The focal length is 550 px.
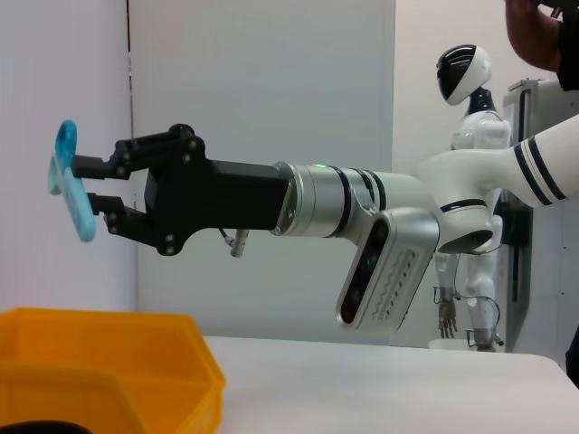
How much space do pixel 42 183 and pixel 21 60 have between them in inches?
5.31

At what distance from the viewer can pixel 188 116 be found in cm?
84.1

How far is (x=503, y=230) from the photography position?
6.158 feet

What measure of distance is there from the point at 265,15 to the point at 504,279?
1.49 meters

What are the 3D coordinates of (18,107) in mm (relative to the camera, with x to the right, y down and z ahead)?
(-276, -117, 581)

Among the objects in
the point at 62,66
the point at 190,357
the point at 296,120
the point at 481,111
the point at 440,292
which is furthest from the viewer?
the point at 440,292

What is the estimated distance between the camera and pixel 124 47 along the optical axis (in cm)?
82.7

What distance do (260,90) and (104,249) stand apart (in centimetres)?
32.1

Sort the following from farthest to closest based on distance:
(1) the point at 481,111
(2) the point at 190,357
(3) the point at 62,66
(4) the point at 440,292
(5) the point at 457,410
(4) the point at 440,292, (1) the point at 481,111, (3) the point at 62,66, (5) the point at 457,410, (2) the point at 190,357

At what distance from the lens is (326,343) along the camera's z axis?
0.84 metres

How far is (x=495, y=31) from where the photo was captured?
2.44 meters

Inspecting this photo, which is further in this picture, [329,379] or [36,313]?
[329,379]

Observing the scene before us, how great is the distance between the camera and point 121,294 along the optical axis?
835 millimetres

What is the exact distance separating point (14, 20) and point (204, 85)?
304 mm

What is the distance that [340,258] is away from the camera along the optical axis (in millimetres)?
826

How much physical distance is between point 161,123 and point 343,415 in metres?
0.51

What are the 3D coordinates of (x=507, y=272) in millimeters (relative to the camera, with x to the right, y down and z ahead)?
(785, 187, 1942)

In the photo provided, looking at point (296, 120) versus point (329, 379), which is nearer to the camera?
point (329, 379)

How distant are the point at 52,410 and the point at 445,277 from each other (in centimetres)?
210.8

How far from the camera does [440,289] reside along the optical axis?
2366 mm

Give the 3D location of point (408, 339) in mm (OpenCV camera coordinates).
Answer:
(586, 564, 2591)

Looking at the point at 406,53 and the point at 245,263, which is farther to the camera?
the point at 406,53

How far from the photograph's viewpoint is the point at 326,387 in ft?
2.10
